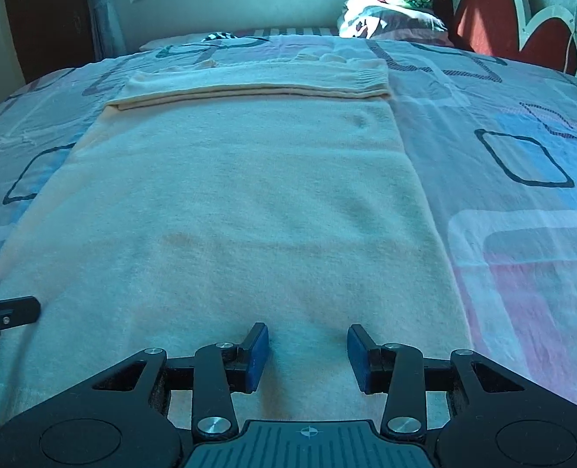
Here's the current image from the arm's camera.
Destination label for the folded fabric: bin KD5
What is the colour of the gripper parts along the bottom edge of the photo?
Black or very dark grey
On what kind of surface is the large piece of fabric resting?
It is resting on a broad surface covered with a patterned sheet, which appears to be a bed.
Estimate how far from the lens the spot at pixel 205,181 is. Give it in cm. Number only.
25.5
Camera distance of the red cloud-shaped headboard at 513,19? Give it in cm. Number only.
89.3
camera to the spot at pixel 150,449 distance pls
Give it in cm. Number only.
4.5
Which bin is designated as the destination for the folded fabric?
The folded fabric is to be placed in bin KD5.
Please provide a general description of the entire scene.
A large, pale piece of fabric is spread out over a patterned sheet, with a folded band along its far edge. Dark gripper parts appear in the foreground. A red shape with a pale curved outline is partly visible in the background.
